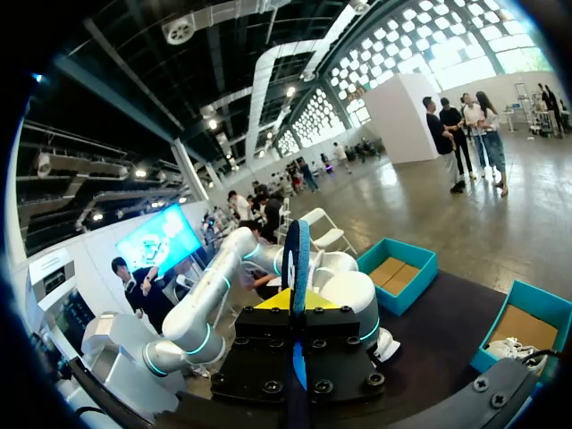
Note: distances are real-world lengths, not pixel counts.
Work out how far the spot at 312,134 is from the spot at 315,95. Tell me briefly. Just about 6.0 feet.
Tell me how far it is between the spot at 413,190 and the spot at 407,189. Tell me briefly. About 0.8 feet.
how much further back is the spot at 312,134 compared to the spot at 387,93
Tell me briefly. By about 10.7 feet.
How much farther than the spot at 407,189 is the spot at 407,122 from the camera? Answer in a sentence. The spot at 407,122 is 2.3 feet farther back.
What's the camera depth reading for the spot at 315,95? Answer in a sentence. I'd say 22.3 feet.
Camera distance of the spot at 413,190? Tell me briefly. 11.2 feet or so.
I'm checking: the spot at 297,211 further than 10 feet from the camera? Yes.
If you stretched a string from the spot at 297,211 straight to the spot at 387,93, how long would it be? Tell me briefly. Straight line: 15.6 feet.
